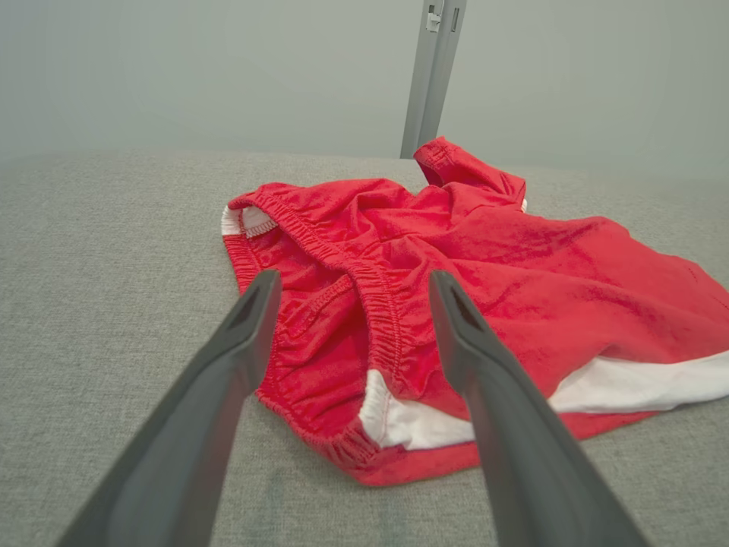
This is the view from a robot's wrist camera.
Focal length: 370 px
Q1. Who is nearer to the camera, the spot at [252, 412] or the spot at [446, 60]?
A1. The spot at [252, 412].

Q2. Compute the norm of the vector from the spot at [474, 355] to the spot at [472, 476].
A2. 106 millimetres

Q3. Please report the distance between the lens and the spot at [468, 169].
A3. I'd estimate 278 millimetres.

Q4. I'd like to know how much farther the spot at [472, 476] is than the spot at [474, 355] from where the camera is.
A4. 77 millimetres more distance.

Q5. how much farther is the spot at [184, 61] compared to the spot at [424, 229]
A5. by 311 millimetres

